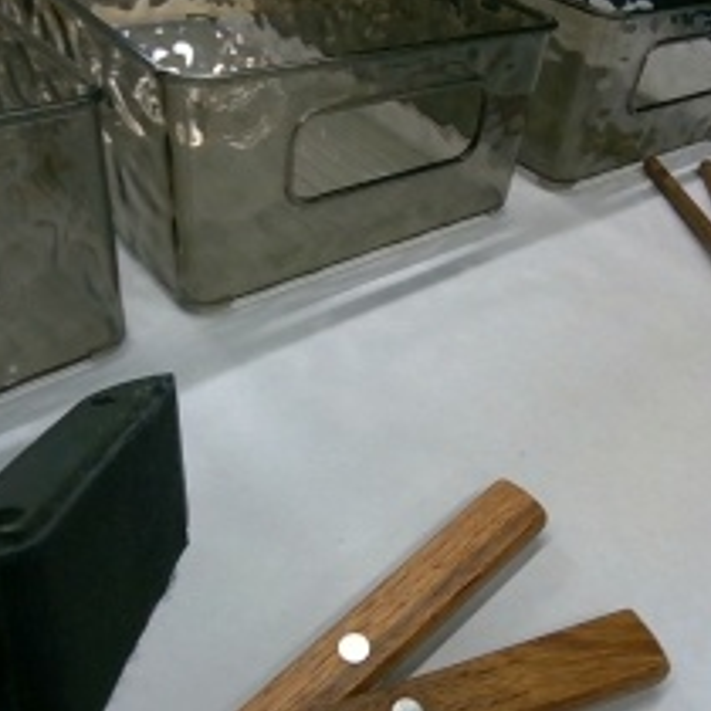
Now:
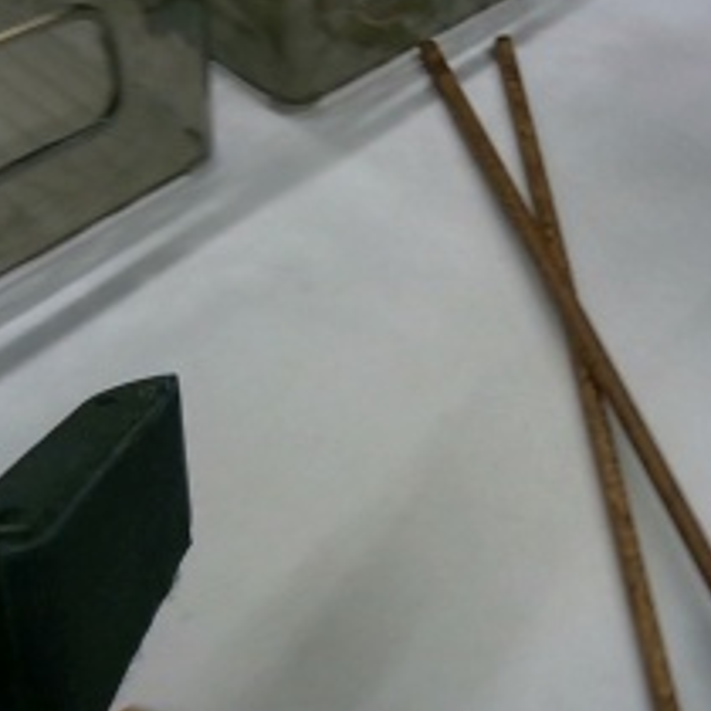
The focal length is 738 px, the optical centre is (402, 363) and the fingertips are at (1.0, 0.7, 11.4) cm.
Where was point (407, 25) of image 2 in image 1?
[636, 146]
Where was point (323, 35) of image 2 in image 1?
[585, 140]
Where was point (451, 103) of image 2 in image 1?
[672, 197]
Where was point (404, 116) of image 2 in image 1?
[636, 202]
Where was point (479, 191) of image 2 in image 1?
[699, 250]
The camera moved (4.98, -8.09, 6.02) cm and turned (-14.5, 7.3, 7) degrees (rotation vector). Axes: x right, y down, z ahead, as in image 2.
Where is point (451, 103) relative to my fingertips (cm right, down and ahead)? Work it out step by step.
Same point in image 1: (672, 197)
Lens distortion: small
Without the rotation = (672, 197) rotated by (14.5, -7.3, -7) degrees = (555, -34)
Disparity in y = -34 - 103 = -137 px
Pixels from centre = -34 - 363 = -397 px
Depth = (focal length * move down - pixels from centre * move ahead) / disparity = (738 * (-8.09) - (-397) * 6.02) / (-137) = (-5970.42 - (-2389.94)) / (-137) = -3580.48 / (-137) = 26.1 cm
Right of the camera = (x - centre x) * depth / focal length = (451 - 402) * 26.1 / 738 = 1.7 cm
Down from the camera = (y - centre y) * depth / focal length = (103 - 363) * 26.1 / 738 = -9.2 cm
From the fingertips = (right, down, depth) - fingertips = (1.7, -9.2, 26.1) - (1.0, 0.7, 11.4) = (0.7, -9.9, 14.7) cm
Would closing now pinch that exact spot? no
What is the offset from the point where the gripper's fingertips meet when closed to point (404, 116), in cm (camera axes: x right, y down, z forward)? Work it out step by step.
Same point in image 1: (636, 202)
Lens distortion: small
Without the rotation = (636, 202) rotated by (14.5, -7.3, -7) degrees = (519, -25)
Disparity in y = -25 - 116 = -141 px
Pixels from centre = -25 - 363 = -388 px
Depth = (focal length * move down - pixels from centre * move ahead) / disparity = (738 * (-8.09) - (-388) * 6.02) / (-141) = (-5970.42 - (-2335.76)) / (-141) = -3634.66 / (-141) = 25.8 cm
Right of the camera = (x - centre x) * depth / focal length = (404 - 402) * 25.8 / 738 = 0.1 cm
Down from the camera = (y - centre y) * depth / focal length = (116 - 363) * 25.8 / 738 = -8.6 cm
From the fingertips = (right, down, depth) - fingertips = (0.1, -8.6, 25.8) - (1.0, 0.7, 11.4) = (-0.9, -9.3, 14.4) cm
Would closing now pinch that exact spot? no
